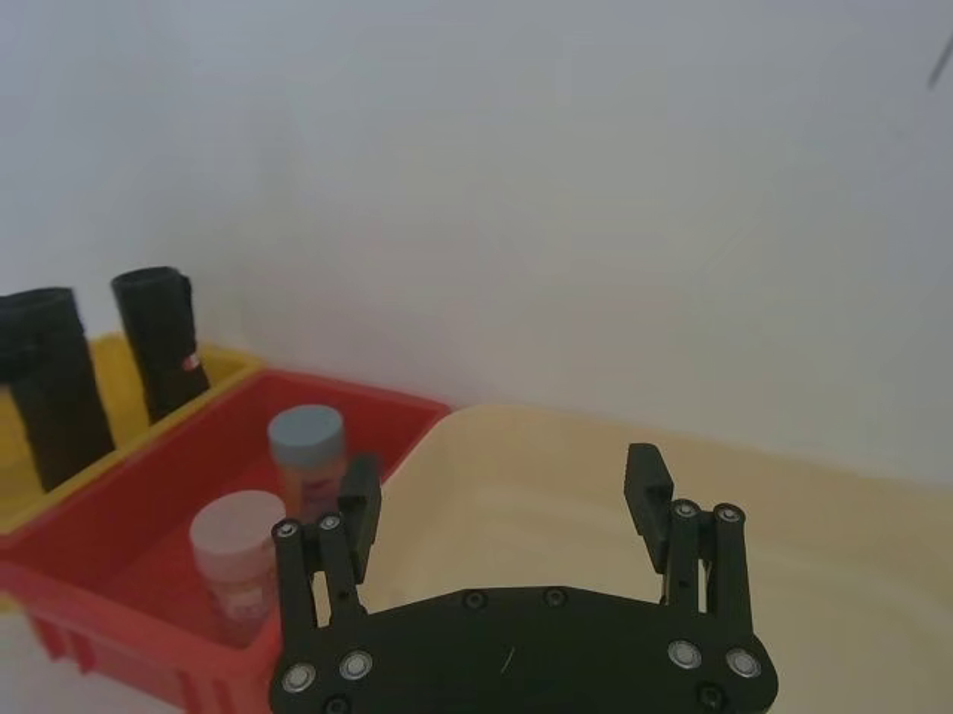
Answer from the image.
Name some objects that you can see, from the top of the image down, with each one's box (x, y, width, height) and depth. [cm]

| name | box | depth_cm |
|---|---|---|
| black cylindrical object | [112, 266, 96, 156] | 41.1 |
| black cylindrical object | [0, 287, 115, 204] | 35.2 |
| yellow plastic bin | [0, 335, 261, 202] | 43.4 |
| red plastic bin | [0, 370, 450, 344] | 36.5 |
| bottle with gray lid | [268, 405, 79, 117] | 37.6 |
| beige plastic bin | [362, 406, 591, 308] | 37.7 |
| bottle with pink lid | [189, 491, 97, 155] | 29.7 |

